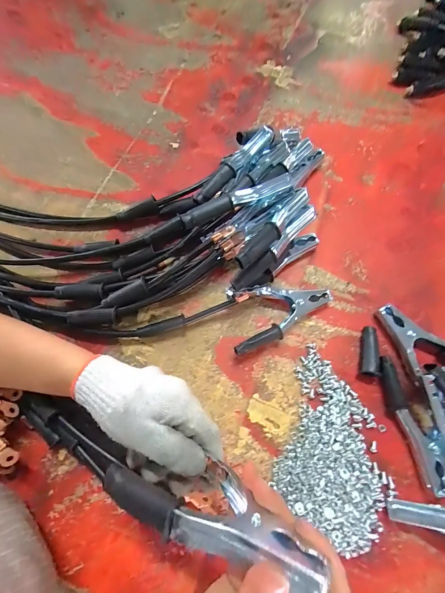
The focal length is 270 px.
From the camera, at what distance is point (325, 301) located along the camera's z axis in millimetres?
354

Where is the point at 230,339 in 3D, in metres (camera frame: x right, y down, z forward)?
(0.010, 0.057, 0.355)

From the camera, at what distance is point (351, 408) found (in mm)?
321

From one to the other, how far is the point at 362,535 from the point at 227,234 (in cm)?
37.1

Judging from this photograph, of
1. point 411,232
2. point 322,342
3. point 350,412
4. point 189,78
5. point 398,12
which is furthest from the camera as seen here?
point 398,12

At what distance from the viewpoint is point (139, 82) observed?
22.08 inches

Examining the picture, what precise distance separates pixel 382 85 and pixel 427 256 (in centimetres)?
37.0

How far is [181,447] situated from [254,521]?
7.8cm

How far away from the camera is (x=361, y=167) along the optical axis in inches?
17.97

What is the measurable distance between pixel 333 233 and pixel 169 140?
0.330 meters

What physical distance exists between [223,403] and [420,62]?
2.394 feet

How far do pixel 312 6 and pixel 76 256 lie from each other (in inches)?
30.03

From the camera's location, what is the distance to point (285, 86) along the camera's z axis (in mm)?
532

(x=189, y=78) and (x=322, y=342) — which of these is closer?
(x=322, y=342)

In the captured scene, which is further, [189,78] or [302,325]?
[189,78]

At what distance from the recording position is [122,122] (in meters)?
0.512

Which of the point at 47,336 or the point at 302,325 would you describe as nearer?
the point at 47,336

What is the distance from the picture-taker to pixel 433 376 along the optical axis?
0.957ft

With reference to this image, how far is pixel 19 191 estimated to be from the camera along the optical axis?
0.437 metres

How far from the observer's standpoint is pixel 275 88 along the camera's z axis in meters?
0.530

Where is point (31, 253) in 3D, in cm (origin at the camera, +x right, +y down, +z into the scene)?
(-27.9, -6.3, 39.3)

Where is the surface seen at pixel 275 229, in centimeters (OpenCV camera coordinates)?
(5.9, -7.5, 30.1)

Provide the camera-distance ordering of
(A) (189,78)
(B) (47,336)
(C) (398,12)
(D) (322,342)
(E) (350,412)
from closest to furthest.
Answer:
(B) (47,336), (E) (350,412), (D) (322,342), (A) (189,78), (C) (398,12)
